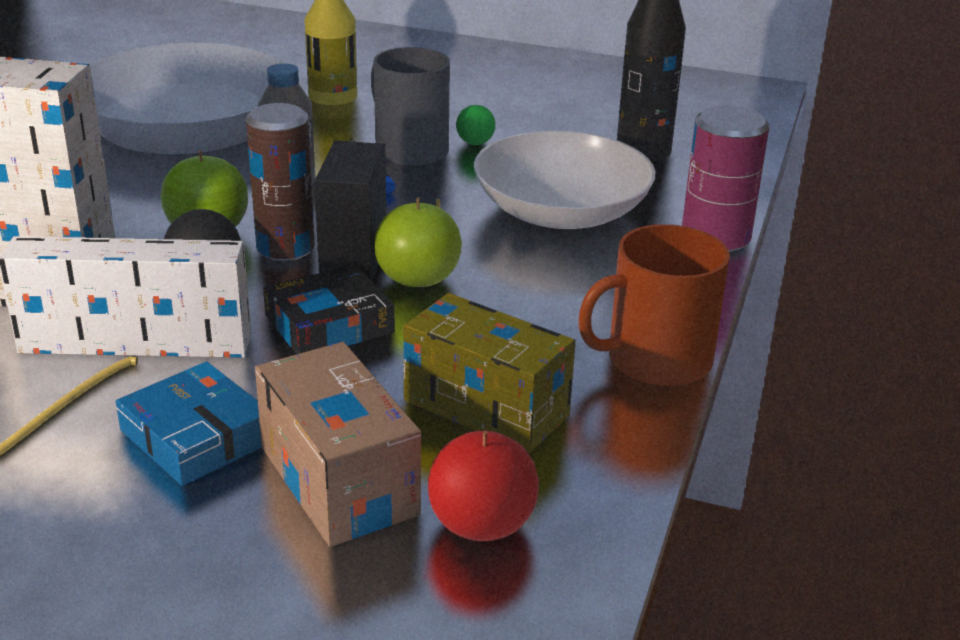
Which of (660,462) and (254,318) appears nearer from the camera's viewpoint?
(660,462)

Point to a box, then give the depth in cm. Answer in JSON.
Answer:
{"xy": [339, 442], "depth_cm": 79.1}

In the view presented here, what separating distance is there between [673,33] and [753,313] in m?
0.57

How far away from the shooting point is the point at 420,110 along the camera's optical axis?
50.24 inches

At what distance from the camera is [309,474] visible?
31.98 inches

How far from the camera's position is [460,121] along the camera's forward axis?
1.33m

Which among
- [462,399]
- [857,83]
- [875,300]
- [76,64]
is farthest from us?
[857,83]

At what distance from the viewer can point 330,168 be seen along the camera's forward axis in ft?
3.50

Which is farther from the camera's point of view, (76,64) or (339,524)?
(76,64)

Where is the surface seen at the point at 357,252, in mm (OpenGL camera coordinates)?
(-106, 58, -1080)

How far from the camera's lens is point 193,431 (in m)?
0.87

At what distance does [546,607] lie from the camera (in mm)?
774

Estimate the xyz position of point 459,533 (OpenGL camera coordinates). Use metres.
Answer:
(-0.013, -0.137, -0.804)

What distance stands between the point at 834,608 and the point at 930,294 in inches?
37.09

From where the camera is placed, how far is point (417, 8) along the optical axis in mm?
1652

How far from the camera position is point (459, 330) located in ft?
2.99

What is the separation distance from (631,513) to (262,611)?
0.26 meters

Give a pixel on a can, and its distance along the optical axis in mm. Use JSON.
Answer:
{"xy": [281, 181], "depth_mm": 1082}

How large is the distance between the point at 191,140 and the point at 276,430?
54.0cm
